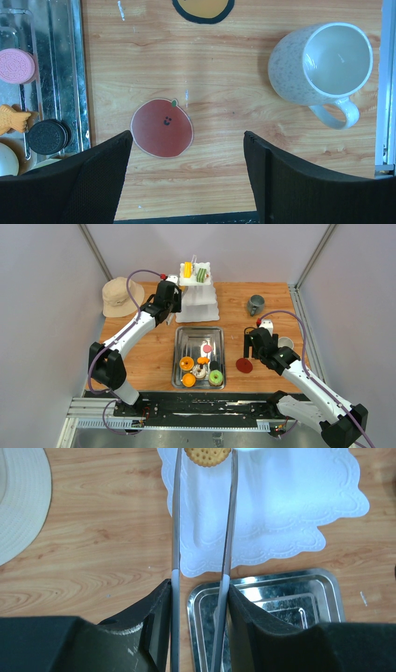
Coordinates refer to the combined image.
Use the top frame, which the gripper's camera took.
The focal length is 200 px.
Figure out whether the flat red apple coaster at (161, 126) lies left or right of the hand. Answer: left
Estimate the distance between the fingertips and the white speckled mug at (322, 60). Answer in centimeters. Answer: 23.0
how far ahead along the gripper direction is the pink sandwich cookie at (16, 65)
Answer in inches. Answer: 5.0
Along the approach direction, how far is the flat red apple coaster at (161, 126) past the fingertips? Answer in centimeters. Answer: 8.4
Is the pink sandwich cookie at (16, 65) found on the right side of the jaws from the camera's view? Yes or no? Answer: No.
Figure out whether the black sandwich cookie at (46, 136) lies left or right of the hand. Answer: left
